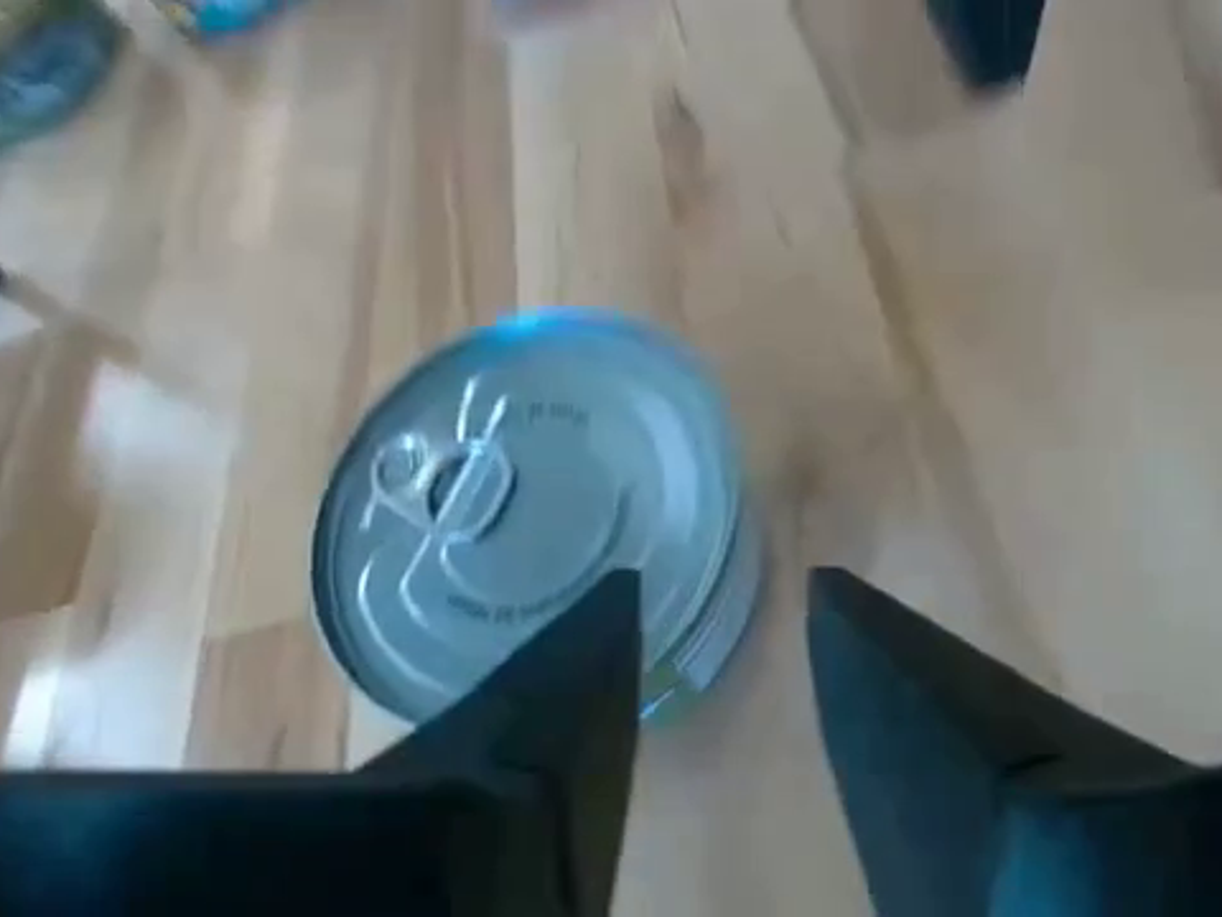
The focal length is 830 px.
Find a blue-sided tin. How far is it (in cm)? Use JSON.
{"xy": [538, 472], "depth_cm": 15.4}
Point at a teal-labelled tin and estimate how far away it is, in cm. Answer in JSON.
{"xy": [1, 59], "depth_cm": 32.7}
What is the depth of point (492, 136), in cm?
25.6
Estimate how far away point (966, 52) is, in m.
0.158
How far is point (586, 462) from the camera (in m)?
0.153
